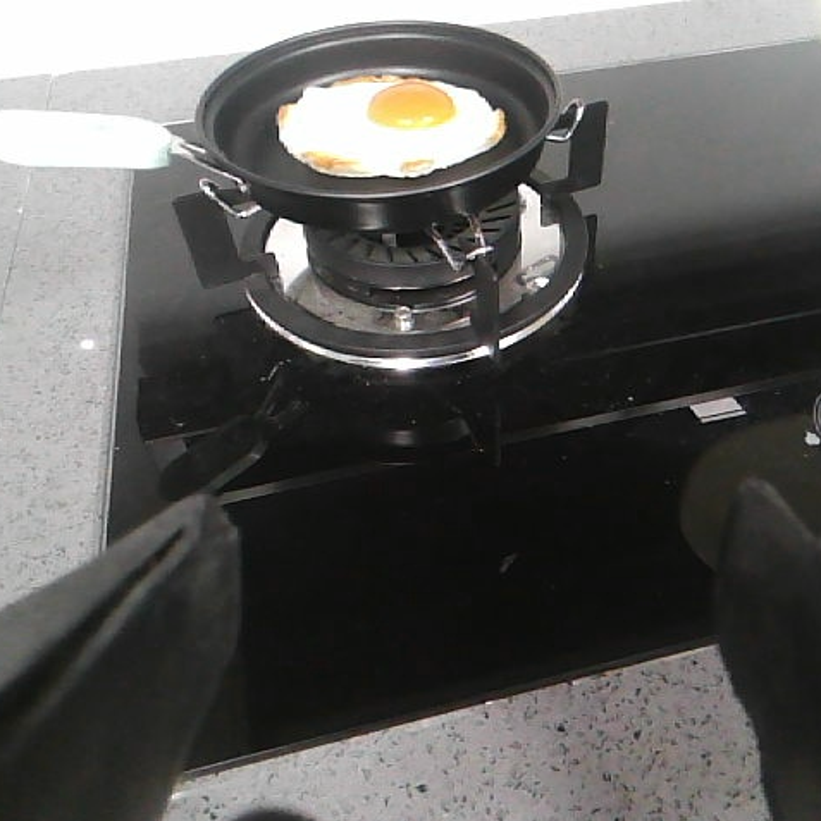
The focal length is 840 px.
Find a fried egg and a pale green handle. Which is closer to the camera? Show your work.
Fried egg: pixel (370, 124), depth ≈ 39.7 cm
Pale green handle: pixel (19, 136), depth ≈ 30.9 cm
Compare the depths: 30.9 < 39.7
Answer: pale green handle
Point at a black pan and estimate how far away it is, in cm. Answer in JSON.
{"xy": [236, 112], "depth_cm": 40.1}
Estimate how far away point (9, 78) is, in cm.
58.9
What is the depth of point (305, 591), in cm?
30.8
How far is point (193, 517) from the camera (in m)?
0.10
